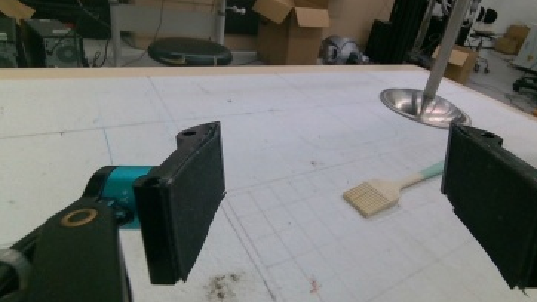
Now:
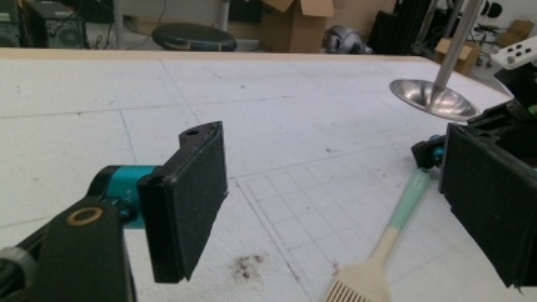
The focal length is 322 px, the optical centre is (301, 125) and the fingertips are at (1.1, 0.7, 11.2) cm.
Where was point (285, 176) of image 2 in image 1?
[267, 191]
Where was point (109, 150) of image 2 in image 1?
[89, 169]
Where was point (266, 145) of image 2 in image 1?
[250, 160]
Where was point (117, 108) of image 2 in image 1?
[101, 127]
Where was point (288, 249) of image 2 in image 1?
[266, 266]
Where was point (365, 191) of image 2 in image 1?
[349, 204]
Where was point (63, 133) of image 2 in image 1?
[43, 154]
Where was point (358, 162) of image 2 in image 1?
[343, 174]
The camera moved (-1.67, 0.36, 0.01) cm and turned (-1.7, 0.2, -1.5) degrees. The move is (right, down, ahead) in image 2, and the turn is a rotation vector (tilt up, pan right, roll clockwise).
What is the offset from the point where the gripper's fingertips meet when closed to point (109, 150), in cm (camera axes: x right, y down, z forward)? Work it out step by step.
Match in image 1: (89, 169)
Lens distortion: small
Without the rotation = (89, 169) rotated by (1.7, -0.2, 1.5) degrees = (87, 154)
Parallax in x = 87 - 109 = -22 px
Pixels from centre = 87 - 301 = -214 px
Depth = (focal length × move right - pixels from centre × move ahead) / parallax = (322 × (-1.67) - (-214) × 0.01) / (-22) = (-537.74 - (-2.14)) / (-22) = -535.6 / (-22) = 24.3 cm
Right of the camera ≈ -14.6 cm
Down from the camera ≈ 1.9 cm
Offset = (right, down, depth) - fingertips = (-14.6, 1.9, 24.3) - (1.1, 0.7, 11.2) = (-15.7, 1.2, 13.1) cm
Between the fingers? no
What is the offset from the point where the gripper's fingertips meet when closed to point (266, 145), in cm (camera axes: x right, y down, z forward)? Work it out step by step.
Match in image 1: (250, 160)
Lens distortion: small
Without the rotation = (250, 160) rotated by (1.7, -0.2, 1.5) degrees = (248, 149)
Parallax in x = 248 - 266 = -18 px
Pixels from centre = 248 - 301 = -53 px
Depth = (focal length × move right - pixels from centre × move ahead) / parallax = (322 × (-1.67) - (-53) × 0.01) / (-18) = (-537.74 - (-0.53)) / (-18) = -537.21 / (-18) = 29.8 cm
Right of the camera = (x - centre x) × depth / focal length = (266 - 301) × 29.8 / 322 = -3.2 cm
Down from the camera = (y - centre y) × depth / focal length = (145 - 125) × 29.8 / 322 = 1.9 cm
Offset = (right, down, depth) - fingertips = (-3.2, 1.9, 29.8) - (1.1, 0.7, 11.2) = (-4.3, 1.2, 18.6) cm
Between the fingers? no
